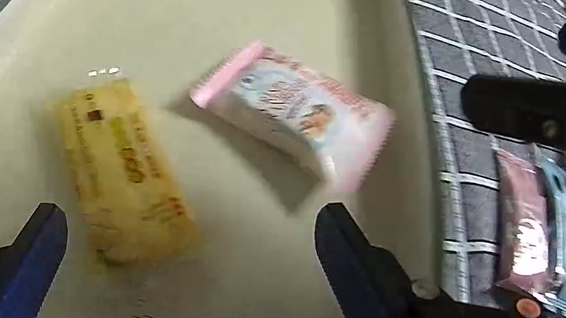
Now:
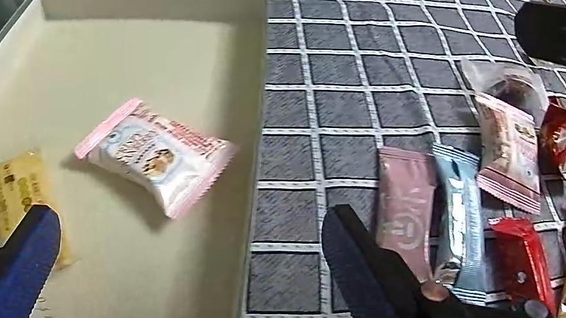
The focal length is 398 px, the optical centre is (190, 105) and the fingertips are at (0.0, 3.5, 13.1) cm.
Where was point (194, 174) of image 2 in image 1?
[356, 140]
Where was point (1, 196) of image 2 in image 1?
[82, 139]
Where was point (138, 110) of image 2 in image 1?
[269, 54]
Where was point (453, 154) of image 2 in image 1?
[554, 169]
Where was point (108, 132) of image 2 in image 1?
[238, 74]
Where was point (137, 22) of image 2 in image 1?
out of view
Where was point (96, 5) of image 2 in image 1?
out of view
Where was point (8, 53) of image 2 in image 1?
out of view
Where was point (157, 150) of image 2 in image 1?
[313, 105]
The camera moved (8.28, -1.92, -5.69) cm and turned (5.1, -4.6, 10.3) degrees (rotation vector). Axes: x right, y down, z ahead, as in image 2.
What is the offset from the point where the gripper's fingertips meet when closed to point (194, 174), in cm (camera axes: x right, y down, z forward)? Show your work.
Match in image 1: (356, 140)
Lens distortion: small
Without the rotation = (356, 140) rotated by (-5.1, 4.6, -10.3) degrees = (403, 143)
Disparity in x = 403 - 194 = 209 px
Pixels from centre = 403 - 190 = 213 px
Depth = (focal length * move right - pixels from centre * move ahead) / disparity = (398 * 8.28 - 213 * (-5.69)) / 209 = (3295.44 - (-1211.97)) / 209 = 4507.41 / 209 = 21.6 cm
Right of the camera = (x - centre x) * depth / focal length = (194 - 190) * 21.6 / 398 = 0.2 cm
Down from the camera = (y - centre y) * depth / focal length = (174 - 105) * 21.6 / 398 = 3.7 cm
Offset = (right, down, depth) - fingertips = (0.2, 3.7, 21.6) - (0.0, 3.5, 13.1) = (0.2, 0.2, 8.5) cm
Is that point where the fingertips would close? no
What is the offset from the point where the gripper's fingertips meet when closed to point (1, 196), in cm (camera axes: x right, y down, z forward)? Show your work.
Match in image 1: (82, 139)
Lens distortion: too large to triangulate
Depth ~ 20.5 cm
Right of the camera ~ -10.8 cm
Down from the camera ~ 5.1 cm
Offset = (right, down, depth) - fingertips = (-10.8, 5.1, 20.5) - (0.0, 3.5, 13.1) = (-10.8, 1.6, 7.4) cm
Is that point where the fingertips would close? no
